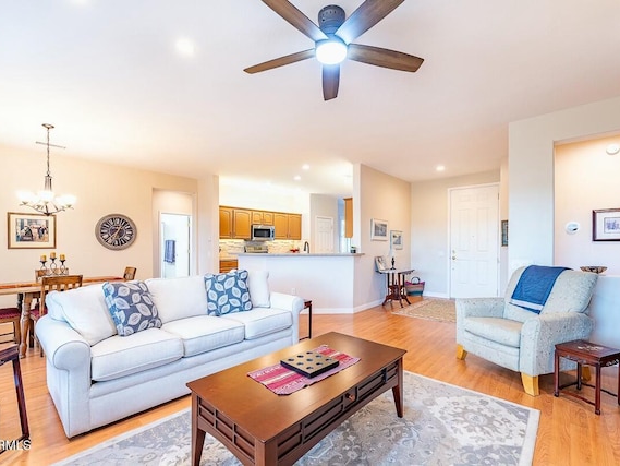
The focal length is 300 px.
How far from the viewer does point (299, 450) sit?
1.37 meters

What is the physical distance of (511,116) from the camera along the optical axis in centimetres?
349

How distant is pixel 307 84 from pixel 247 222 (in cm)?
528

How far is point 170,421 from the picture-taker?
81.7 inches

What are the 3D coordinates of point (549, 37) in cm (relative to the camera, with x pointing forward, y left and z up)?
(213, -165, 134)

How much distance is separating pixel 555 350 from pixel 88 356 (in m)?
3.48

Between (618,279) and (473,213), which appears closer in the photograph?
(618,279)

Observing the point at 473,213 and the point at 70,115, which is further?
the point at 473,213

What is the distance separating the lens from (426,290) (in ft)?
22.9

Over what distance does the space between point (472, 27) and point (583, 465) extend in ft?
8.84

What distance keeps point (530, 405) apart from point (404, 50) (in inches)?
112

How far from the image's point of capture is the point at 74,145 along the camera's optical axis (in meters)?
4.34

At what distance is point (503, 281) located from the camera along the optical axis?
5412 mm

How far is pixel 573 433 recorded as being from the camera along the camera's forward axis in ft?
6.63

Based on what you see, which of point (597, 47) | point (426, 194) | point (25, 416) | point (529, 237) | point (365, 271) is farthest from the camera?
point (426, 194)

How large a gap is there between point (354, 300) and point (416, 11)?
14.3 ft

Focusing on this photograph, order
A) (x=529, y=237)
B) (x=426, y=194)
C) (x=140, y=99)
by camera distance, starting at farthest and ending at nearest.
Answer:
(x=426, y=194) → (x=529, y=237) → (x=140, y=99)

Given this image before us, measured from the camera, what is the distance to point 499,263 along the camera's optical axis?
234 inches

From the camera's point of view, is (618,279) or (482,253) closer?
(618,279)

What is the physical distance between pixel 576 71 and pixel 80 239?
682 centimetres

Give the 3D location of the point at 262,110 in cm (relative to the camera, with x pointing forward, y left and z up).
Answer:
(326, 52, 132)

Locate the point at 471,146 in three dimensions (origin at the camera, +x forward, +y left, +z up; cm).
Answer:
(457, -239, 128)

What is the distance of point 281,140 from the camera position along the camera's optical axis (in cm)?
421
